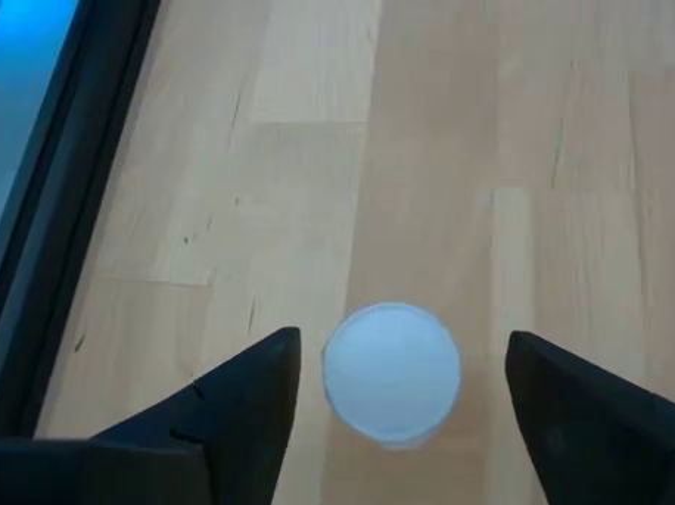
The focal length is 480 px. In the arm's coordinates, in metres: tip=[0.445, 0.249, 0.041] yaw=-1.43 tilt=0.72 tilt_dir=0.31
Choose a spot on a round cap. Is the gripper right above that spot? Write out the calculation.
Round cap: at (391, 373)
Going straight down, the gripper lands at: (406, 352)
Offset right in the image ≈ -0.001 m
Offset up in the image ≈ -0.009 m
Image right, in the arm's axes = (cos(yaw), sin(yaw)) = (cos(-1.43), sin(-1.43)) = (0.140, -0.990)
Image up, in the arm's axes = (-sin(yaw), cos(yaw)) = (0.990, 0.140)
Move = offset right · image right + offset up · image up = -0.001 · (0.140, -0.990) + (-0.009) · (0.990, 0.140) = (-0.009, 0.000) m
Target = tip + move = (0.445, 0.249) + (-0.009, 0.000) = (0.436, 0.249) m
Length of the move = √((-0.009)² + 0.000²) = 0.009 m
Lined up (within 0.02 m)? 0.009 < 0.02, so yes
